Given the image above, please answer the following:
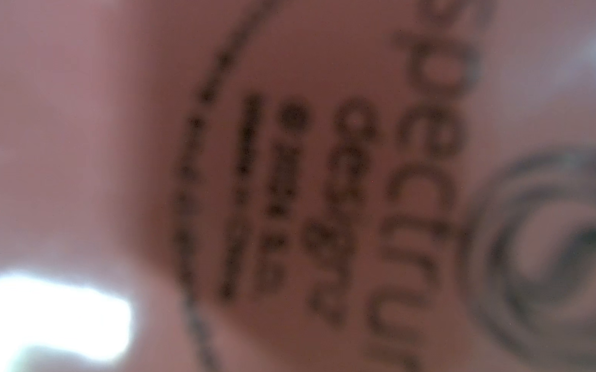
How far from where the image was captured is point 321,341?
1.23 inches

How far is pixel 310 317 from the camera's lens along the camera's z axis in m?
0.03

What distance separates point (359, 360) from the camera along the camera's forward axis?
32 millimetres

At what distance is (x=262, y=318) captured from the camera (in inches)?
1.23

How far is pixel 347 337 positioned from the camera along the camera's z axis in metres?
0.03
